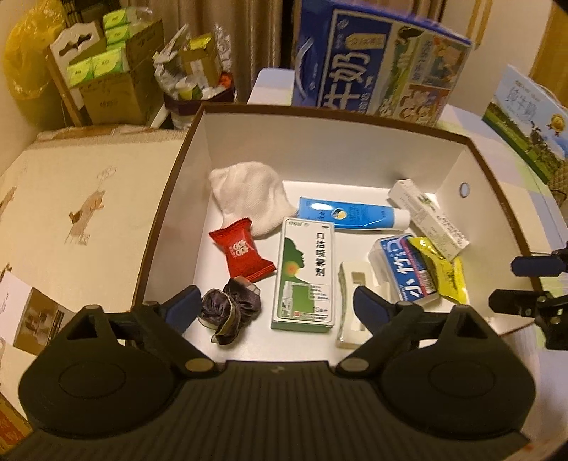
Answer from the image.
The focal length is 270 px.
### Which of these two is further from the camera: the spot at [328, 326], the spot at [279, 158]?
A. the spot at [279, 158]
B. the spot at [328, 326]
A

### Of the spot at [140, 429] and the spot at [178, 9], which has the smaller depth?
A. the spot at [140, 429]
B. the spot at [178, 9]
A

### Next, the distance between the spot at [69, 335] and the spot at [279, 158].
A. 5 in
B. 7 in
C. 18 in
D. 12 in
D

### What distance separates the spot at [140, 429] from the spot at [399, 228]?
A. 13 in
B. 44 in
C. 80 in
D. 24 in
A

